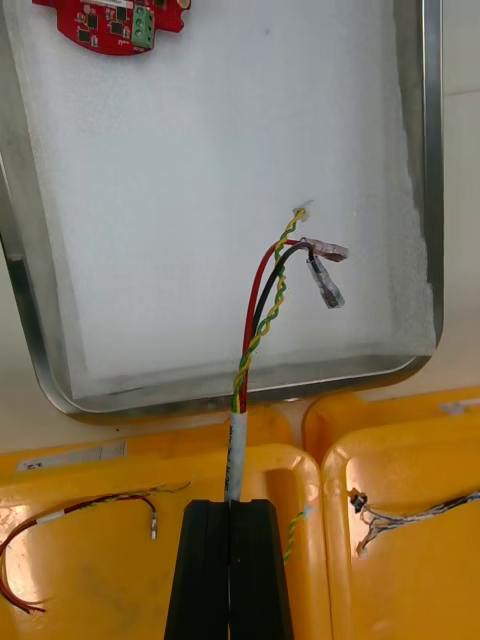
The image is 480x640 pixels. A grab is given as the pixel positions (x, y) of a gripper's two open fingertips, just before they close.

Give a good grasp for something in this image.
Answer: [[240, 223], [319, 297]]

